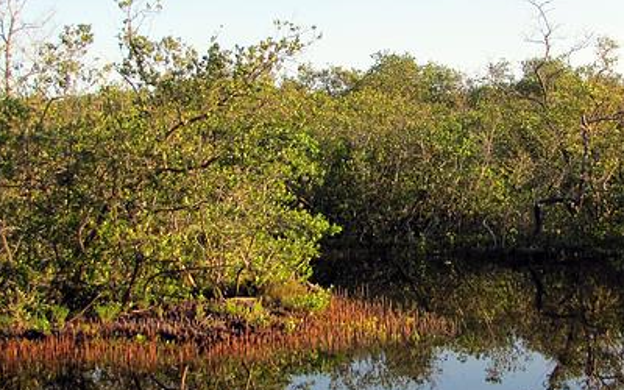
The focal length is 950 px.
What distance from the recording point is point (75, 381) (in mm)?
13510

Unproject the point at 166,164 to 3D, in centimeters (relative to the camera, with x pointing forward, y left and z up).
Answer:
(1536, 230, 48)

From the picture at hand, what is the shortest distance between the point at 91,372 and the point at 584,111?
17.4 m

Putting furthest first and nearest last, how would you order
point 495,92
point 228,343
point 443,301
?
point 495,92
point 443,301
point 228,343

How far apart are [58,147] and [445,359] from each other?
6.97 m

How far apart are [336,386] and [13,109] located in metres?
6.49

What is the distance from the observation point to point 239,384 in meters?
13.3

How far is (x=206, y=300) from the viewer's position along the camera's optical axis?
16.7 metres

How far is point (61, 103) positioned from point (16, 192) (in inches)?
61.8

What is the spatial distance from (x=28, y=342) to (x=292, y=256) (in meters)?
4.50

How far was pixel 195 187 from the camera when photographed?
15.4 meters

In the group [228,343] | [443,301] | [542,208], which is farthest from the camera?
[542,208]

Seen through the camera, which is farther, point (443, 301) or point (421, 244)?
point (421, 244)

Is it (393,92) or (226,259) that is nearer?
(226,259)

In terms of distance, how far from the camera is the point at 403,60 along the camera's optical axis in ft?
192

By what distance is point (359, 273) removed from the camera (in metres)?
24.3

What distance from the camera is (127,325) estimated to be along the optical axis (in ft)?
51.1

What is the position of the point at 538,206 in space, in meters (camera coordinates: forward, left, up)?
(26.84, -6.50, -0.33)

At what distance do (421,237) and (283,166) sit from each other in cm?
1274

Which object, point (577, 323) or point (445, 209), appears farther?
point (445, 209)

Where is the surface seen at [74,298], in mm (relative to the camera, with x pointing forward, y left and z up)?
(16222, 3957, -1742)

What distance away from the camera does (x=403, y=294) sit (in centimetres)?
2094

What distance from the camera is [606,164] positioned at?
84.7 feet
